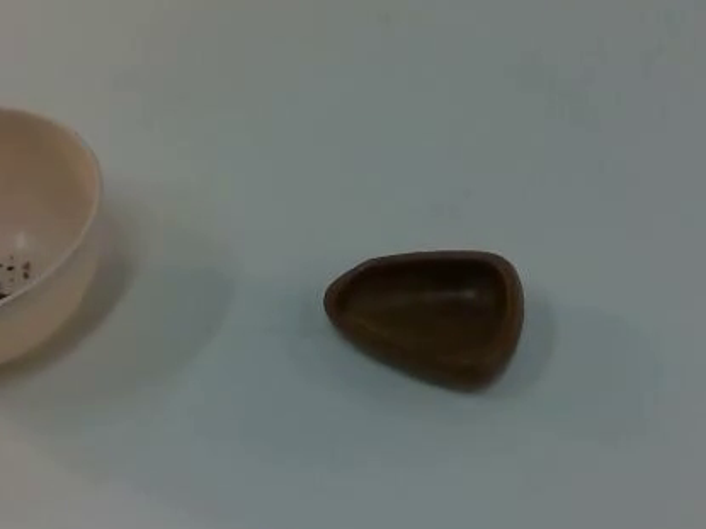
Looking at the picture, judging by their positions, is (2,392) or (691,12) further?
(691,12)

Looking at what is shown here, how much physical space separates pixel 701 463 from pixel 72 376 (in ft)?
0.951

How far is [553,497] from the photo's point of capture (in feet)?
1.430

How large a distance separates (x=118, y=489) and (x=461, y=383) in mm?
160

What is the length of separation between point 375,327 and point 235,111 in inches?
8.08

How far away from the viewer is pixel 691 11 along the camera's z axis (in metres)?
0.682

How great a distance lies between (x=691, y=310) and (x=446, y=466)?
0.496ft

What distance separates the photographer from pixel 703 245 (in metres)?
0.536

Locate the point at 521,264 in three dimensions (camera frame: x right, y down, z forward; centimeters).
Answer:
(8.6, 0.0, 53.2)

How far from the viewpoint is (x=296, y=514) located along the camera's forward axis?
0.435m

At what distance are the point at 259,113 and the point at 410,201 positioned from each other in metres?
0.119

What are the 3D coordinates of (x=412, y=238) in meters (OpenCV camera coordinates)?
(0.031, -0.013, 0.548)

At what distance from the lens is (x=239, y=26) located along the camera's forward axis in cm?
69.1

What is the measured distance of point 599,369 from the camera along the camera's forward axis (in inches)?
19.02

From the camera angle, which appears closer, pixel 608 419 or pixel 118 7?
pixel 608 419

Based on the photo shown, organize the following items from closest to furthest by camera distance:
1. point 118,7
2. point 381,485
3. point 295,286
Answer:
point 381,485
point 295,286
point 118,7

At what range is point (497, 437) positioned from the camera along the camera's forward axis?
18.04 inches

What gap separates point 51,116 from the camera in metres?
0.633

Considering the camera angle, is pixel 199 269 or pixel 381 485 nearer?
pixel 381 485

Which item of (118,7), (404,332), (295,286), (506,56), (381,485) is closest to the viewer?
(381,485)

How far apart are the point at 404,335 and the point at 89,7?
0.366m

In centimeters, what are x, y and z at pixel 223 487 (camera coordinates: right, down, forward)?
(-5.6, 9.7, 44.6)

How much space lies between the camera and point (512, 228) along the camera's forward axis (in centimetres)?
55.1
